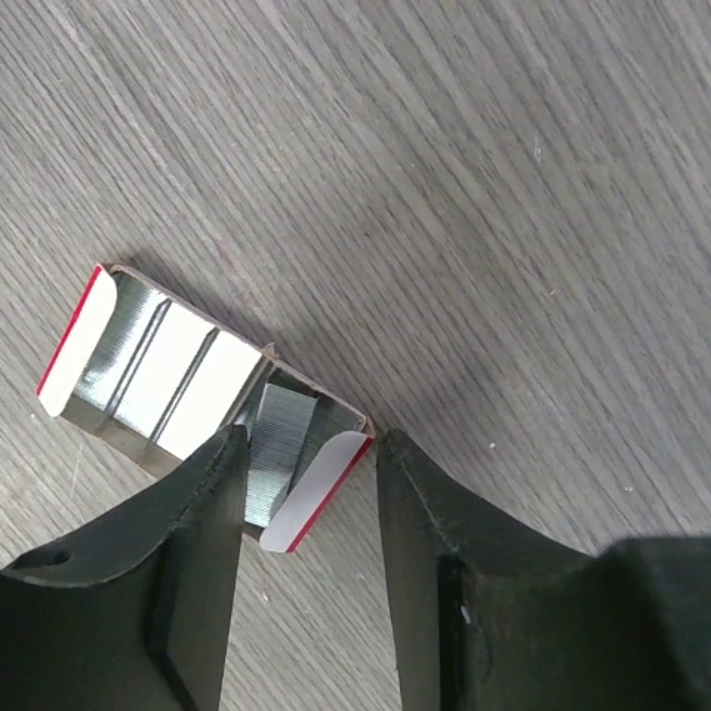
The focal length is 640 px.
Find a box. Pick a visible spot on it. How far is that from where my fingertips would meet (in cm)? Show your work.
Where the fingertips would meet: pixel (307, 441), depth ≈ 14.9 cm
Box: pixel (156, 376), depth ≈ 15.4 cm
Forward = object depth − fingertip depth = 15.4 − 14.9 = 0.5 cm
Right of the fingertips ≈ -3.7 cm
Down from the fingertips ≈ -1.5 cm
Straight-line distance = √(forward² + right² + down²) = √(0.5² + (-3.7)² + (-1.5)²) = 4.0 cm
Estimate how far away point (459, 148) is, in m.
0.131
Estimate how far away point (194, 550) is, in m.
0.086
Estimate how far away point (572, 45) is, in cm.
12.2
